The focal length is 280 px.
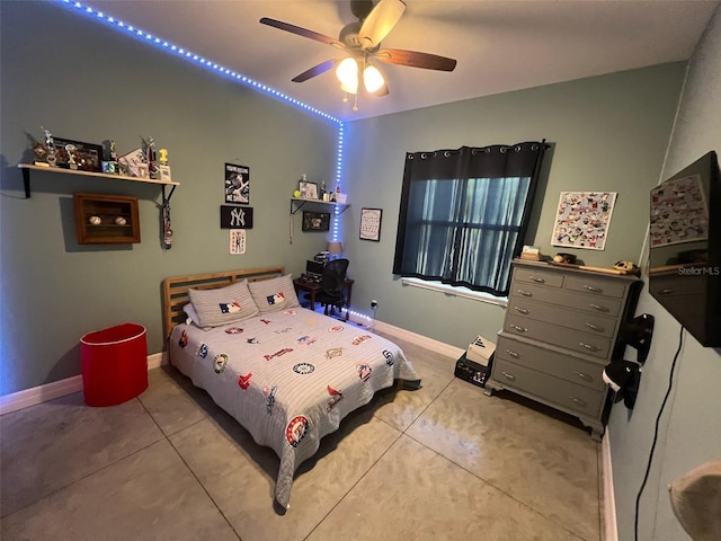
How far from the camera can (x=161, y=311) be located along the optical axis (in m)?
2.53

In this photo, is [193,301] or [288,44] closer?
[288,44]

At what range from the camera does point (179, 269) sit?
2.60 m

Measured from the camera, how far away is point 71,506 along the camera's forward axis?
1.36 m

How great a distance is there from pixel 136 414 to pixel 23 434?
1.84 feet

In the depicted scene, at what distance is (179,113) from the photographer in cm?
239

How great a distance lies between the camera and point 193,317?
2.46m

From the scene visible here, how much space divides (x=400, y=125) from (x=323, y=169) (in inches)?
43.7

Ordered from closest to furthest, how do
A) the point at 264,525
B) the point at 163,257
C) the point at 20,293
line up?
the point at 264,525 < the point at 20,293 < the point at 163,257

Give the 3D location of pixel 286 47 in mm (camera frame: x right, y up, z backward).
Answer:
(-568, 1711, -2143)

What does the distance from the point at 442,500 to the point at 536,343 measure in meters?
1.40

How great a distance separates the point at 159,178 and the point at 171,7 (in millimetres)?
1122

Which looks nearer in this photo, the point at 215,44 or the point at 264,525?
the point at 264,525

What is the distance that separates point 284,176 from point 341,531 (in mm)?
3161

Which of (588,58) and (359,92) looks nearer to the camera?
(588,58)

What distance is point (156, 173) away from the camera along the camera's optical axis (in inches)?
86.9

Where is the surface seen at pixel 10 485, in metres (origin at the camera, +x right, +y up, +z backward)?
(-1.79, -1.10, -1.42)

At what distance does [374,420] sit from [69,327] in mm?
2387

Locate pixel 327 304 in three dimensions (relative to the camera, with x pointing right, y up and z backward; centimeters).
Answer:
(-44, -45, -366)

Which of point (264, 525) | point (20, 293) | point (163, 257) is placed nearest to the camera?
point (264, 525)

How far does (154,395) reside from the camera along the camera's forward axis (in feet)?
7.14

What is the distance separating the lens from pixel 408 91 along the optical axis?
107 inches

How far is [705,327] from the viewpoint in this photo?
734mm
